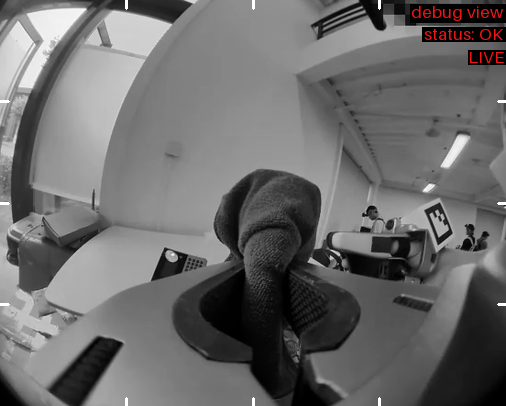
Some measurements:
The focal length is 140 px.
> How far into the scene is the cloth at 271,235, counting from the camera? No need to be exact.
9 centimeters
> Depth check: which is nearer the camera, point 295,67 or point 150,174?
point 150,174
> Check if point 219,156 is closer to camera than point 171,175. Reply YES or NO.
NO
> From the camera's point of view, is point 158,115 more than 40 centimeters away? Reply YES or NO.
YES
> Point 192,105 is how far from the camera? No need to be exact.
70 centimeters
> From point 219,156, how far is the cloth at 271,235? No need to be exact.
89 centimeters
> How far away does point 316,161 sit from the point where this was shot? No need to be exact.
150 centimeters
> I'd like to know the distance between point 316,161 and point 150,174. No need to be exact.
161 centimeters
